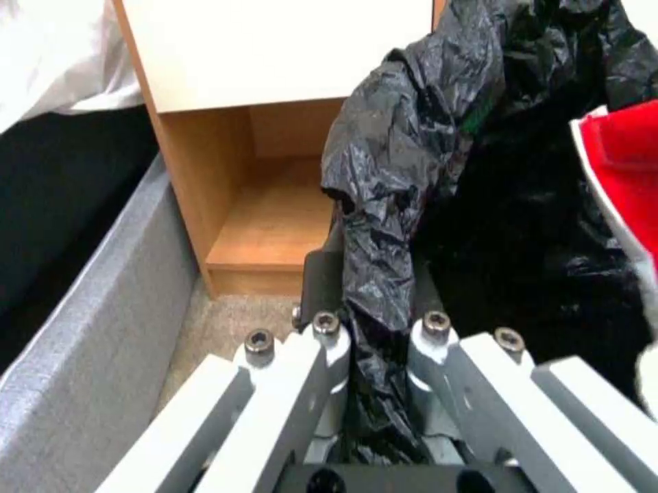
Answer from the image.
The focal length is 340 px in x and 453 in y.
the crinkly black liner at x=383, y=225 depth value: 4.2 in
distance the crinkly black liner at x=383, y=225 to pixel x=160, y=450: 2.9 in
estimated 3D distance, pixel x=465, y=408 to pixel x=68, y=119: 20.1 in
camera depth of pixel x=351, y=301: 3.9 in
